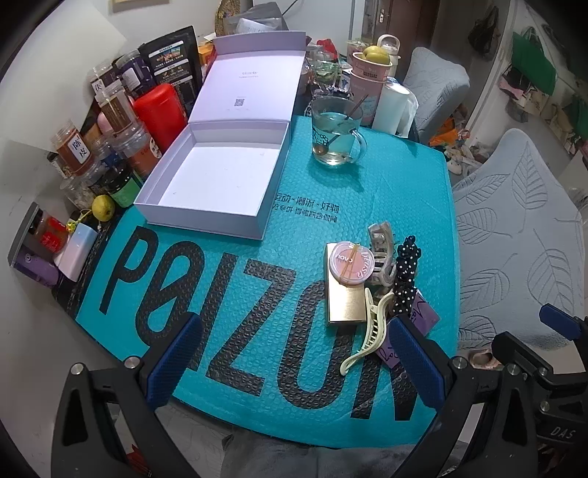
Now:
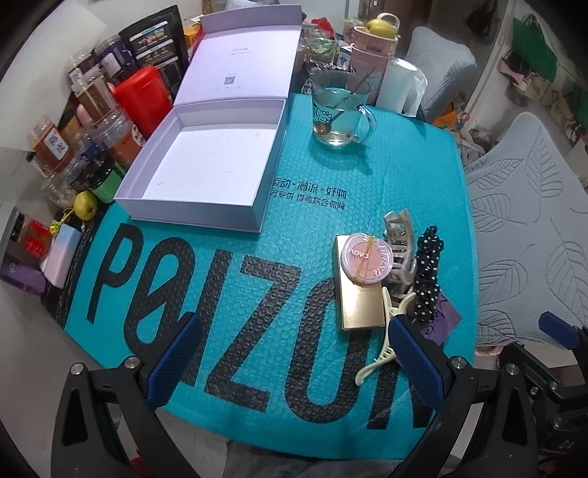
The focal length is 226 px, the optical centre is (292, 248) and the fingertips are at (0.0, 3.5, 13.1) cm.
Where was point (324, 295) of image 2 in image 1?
[315, 295]
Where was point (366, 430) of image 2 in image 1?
[350, 419]
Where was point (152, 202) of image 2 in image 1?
[167, 208]
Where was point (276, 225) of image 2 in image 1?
[277, 234]
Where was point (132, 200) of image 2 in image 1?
[149, 206]
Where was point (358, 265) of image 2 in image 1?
[343, 268]
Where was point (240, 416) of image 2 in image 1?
[237, 399]
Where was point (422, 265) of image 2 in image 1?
[400, 269]
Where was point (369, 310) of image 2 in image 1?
[353, 307]
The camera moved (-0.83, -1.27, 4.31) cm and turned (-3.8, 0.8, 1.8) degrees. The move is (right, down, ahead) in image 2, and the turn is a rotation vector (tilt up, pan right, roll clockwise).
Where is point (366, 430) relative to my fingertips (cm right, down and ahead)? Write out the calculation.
Same point in image 1: (350, 419)
Lens distortion: too large to triangulate
Estimated depth ≈ 18.0 cm
Right of the camera ≈ 8.2 cm
Down from the camera ≈ 20.2 cm
From the fingertips = (right, down, depth) - fingertips = (8.2, 20.2, 18.0) - (0.0, 3.5, 13.1) = (8.2, 16.7, 4.9) cm
If I closed now, would that point be between the fingertips? no
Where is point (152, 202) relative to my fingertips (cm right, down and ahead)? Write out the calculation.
Same point in image 1: (167, 208)
Lens distortion: too large to triangulate
Estimated depth ≈ 24.2 cm
Right of the camera ≈ -17.8 cm
Down from the camera ≈ -5.9 cm
From the fingertips = (right, down, depth) - fingertips = (-17.8, -5.9, 24.2) - (0.0, 3.5, 13.1) = (-17.8, -9.4, 11.1) cm
If I closed now, would that point be between the fingertips? no
